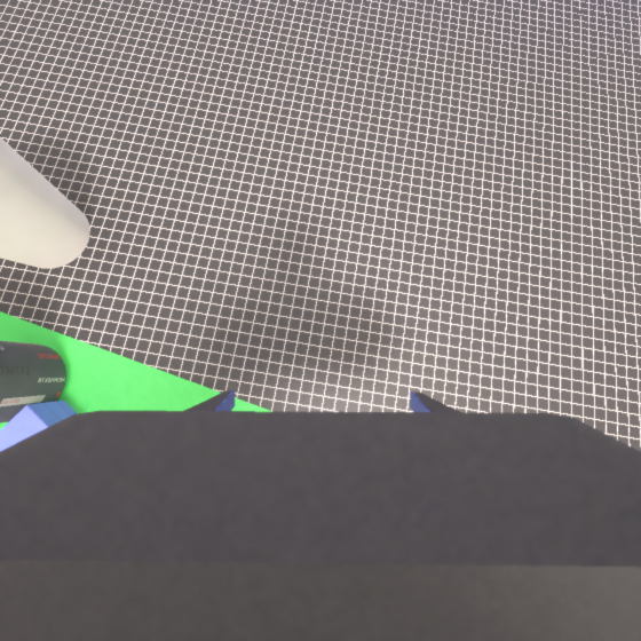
Pixel (443, 177) has a depth from the camera of 248 mm.
Pixel (39, 243) has a depth from the camera of 187 mm.
Pixel (230, 284) has a depth from the camera of 222 mm.
Pixel (524, 167) has a depth from the camera of 254 mm.
Pixel (251, 268) has a depth from the camera of 225 mm.
Pixel (313, 184) has a depth from the camera of 241 mm.
Seen from the camera, pixel (330, 150) lies at a depth of 248 mm.
